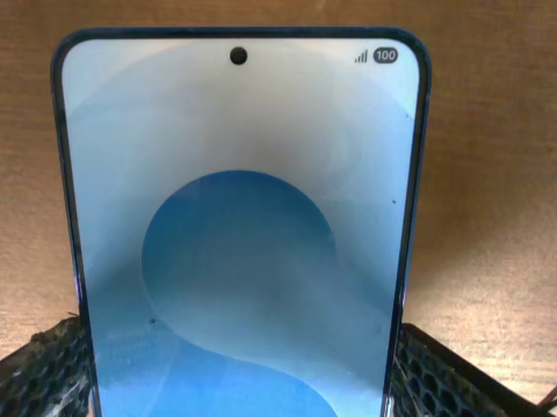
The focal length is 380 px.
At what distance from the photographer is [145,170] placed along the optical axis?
0.077 meters

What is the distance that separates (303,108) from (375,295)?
0.045m

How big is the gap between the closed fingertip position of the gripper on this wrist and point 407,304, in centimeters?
18.0

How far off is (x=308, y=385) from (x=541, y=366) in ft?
0.832

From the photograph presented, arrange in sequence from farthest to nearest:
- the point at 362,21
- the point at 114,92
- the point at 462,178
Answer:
1. the point at 462,178
2. the point at 362,21
3. the point at 114,92

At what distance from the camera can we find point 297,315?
0.088 metres

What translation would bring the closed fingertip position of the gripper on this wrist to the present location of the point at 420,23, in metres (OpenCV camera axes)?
(0.084, -0.132, 0.111)

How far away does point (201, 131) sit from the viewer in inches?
2.96

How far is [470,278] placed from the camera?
0.810 ft

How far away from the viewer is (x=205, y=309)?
0.087m

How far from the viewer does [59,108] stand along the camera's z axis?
0.235 ft

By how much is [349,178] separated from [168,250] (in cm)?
4.2

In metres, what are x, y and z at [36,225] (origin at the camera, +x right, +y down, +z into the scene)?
(-0.146, 0.010, 0.215)

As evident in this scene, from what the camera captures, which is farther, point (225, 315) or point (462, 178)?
point (462, 178)

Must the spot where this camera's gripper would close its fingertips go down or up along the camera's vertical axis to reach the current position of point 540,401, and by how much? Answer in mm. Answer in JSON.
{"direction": "down", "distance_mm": 101}

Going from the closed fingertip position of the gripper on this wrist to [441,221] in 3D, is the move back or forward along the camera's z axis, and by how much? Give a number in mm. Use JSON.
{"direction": "forward", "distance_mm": 141}

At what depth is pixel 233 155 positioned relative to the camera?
7.7cm

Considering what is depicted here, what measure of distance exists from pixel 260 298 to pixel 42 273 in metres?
0.199

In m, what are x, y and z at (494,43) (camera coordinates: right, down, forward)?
(0.117, -0.090, 0.212)

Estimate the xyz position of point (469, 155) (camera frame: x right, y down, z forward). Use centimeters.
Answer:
(11.0, -3.1, 22.7)

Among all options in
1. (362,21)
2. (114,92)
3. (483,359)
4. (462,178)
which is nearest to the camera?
(114,92)

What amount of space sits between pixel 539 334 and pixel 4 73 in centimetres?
36.5

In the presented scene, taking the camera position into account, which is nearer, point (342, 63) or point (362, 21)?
point (342, 63)

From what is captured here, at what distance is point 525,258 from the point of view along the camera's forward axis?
0.808ft

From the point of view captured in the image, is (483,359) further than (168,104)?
Yes

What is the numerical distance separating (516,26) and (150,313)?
0.772 ft

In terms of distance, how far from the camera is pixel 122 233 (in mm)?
81
